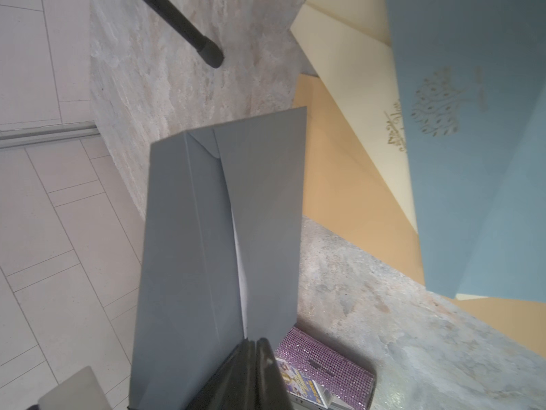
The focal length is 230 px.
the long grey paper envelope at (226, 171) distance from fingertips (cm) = 8
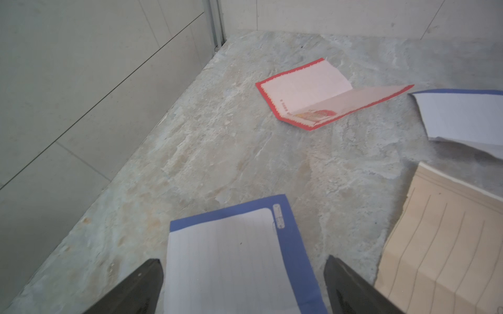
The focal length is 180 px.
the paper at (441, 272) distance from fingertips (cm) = 16
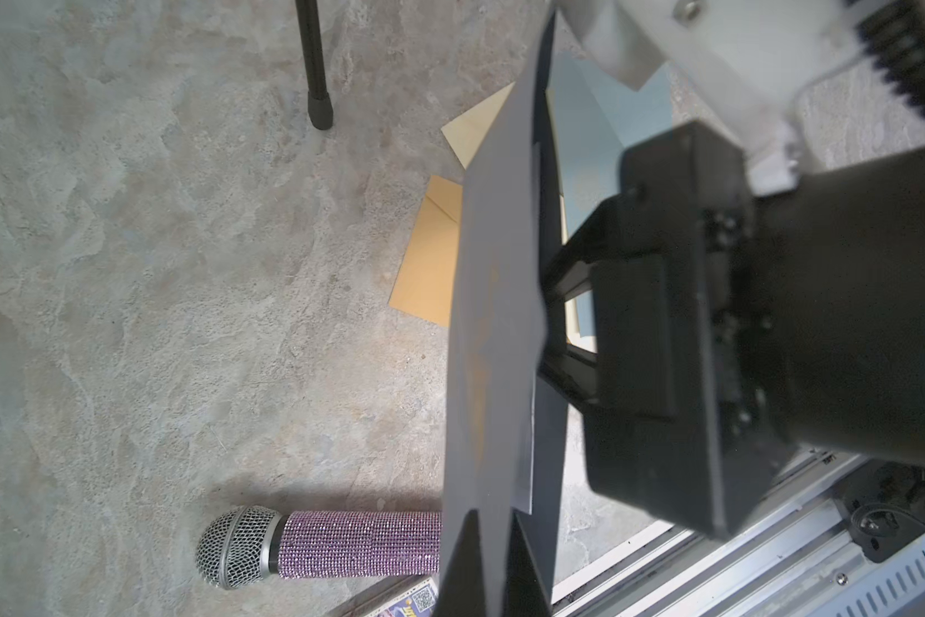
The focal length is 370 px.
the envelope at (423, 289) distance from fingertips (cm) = 23
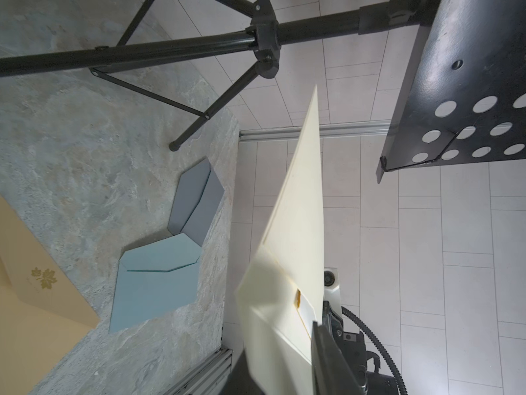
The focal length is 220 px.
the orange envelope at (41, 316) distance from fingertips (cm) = 37
